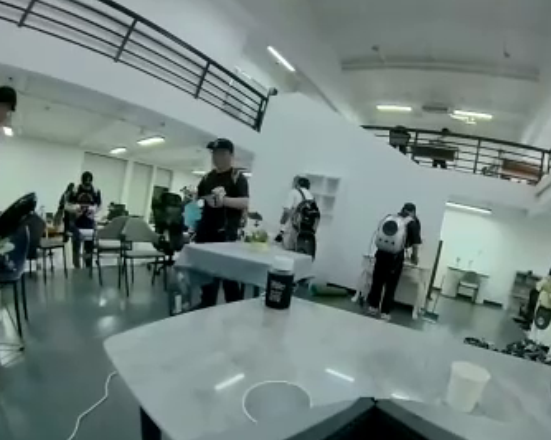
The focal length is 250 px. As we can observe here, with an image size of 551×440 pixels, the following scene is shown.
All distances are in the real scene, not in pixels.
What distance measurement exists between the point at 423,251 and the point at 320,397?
11.963 feet

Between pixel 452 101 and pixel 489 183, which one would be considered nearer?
pixel 489 183

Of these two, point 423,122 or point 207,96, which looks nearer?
point 207,96

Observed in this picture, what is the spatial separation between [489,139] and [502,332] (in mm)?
4265

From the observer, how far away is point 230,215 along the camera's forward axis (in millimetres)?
2417

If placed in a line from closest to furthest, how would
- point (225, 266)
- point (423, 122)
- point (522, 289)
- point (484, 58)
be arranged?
point (225, 266), point (522, 289), point (484, 58), point (423, 122)

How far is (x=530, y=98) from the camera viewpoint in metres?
4.47

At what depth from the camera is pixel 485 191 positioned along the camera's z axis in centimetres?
389.6

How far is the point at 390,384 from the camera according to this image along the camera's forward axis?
1.190ft

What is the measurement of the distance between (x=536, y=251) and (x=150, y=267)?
761.7 cm

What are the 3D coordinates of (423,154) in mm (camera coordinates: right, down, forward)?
(3207, -1675, 5080)

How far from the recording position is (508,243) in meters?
3.91

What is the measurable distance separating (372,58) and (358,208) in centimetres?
541.2

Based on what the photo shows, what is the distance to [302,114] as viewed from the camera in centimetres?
498.0

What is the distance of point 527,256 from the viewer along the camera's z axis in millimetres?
3608

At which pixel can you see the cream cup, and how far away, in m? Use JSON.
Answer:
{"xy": [469, 383], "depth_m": 0.255}

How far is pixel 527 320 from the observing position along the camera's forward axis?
9.350 feet

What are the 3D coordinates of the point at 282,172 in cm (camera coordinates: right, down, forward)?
(12.1, -90.1, 493.0)
